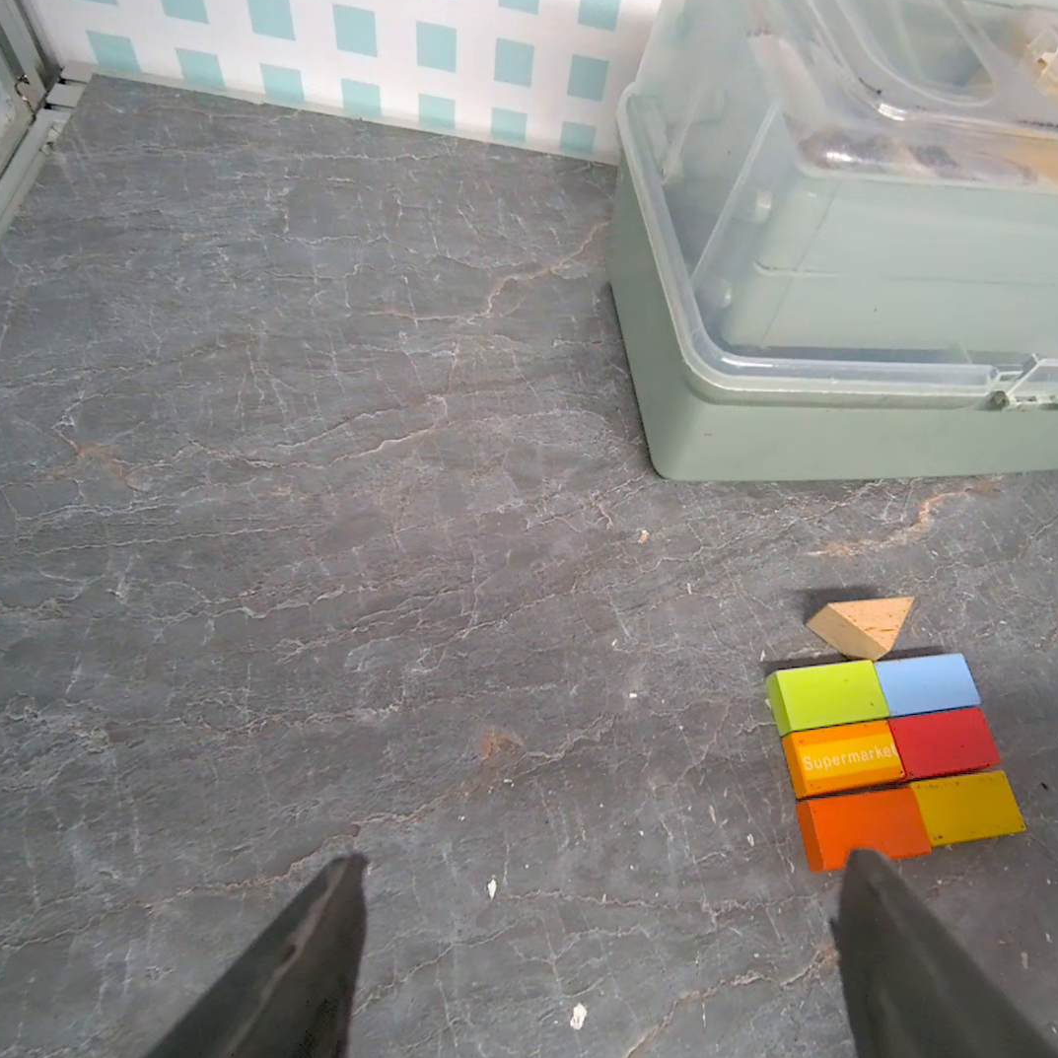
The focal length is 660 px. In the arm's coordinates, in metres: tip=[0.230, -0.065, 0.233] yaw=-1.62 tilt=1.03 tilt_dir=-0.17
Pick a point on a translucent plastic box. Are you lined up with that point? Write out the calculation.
Translucent plastic box: pixel (1020, 183)
Going straight down, the gripper lands at: (496, 944)
Offset right in the picture ≈ 0.182 m
Offset up in the picture ≈ 0.249 m
Picture right, in the arm's axes = (cos(yaw), sin(yaw)) = (cos(-1.62), sin(-1.62)) = (-0.049, -0.999)
Picture up, in the arm's axes = (-sin(yaw), cos(yaw)) = (0.999, -0.049)
Move = offset right × picture right + offset up × picture up = 0.182 × (-0.049, -0.999) + 0.249 × (0.999, -0.049) = (0.240, -0.194) m
Goal = tip + move = (0.230, -0.065) + (0.240, -0.194) = (0.470, -0.259) m
Distance to move = √(0.240² + (-0.194)²) = 0.309 m
Lined up (within 0.02 m)? 0.309 ≥ 0.02, so no
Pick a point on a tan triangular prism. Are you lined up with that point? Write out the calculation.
Tan triangular prism: pixel (862, 627)
Going straight down, the gripper lands at: (496, 944)
Offset right in the picture ≈ 0.187 m
Offset up in the picture ≈ 0.140 m
Picture right, in the arm's axes = (cos(yaw), sin(yaw)) = (cos(-1.62), sin(-1.62)) = (-0.049, -0.999)
Picture up, in the arm's axes = (-sin(yaw), cos(yaw)) = (0.999, -0.049)
Move = offset right × picture right + offset up × picture up = 0.187 × (-0.049, -0.999) + 0.140 × (0.999, -0.049) = (0.131, -0.194) m
Goal = tip + move = (0.230, -0.065) + (0.131, -0.194) = (0.361, -0.259) m
Distance to move = √(0.131² + (-0.194)²) = 0.234 m
Lined up (within 0.02 m)? 0.234 ≥ 0.02, so no
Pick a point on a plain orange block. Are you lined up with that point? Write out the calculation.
Plain orange block: pixel (876, 820)
Going straight down, the gripper lands at: (496, 944)
Offset right in the picture ≈ 0.184 m
Offset up in the picture ≈ 0.049 m
Picture right, in the arm's axes = (cos(yaw), sin(yaw)) = (cos(-1.62), sin(-1.62)) = (-0.049, -0.999)
Picture up, in the arm's axes = (-sin(yaw), cos(yaw)) = (0.999, -0.049)
Move = offset right × picture right + offset up × picture up = 0.184 × (-0.049, -0.999) + 0.049 × (0.999, -0.049) = (0.040, -0.186) m
Goal = tip + move = (0.230, -0.065) + (0.040, -0.186) = (0.270, -0.251) m
Distance to move = √(0.040² + (-0.186)²) = 0.190 m
Lined up (within 0.02 m)? 0.190 ≥ 0.02, so no
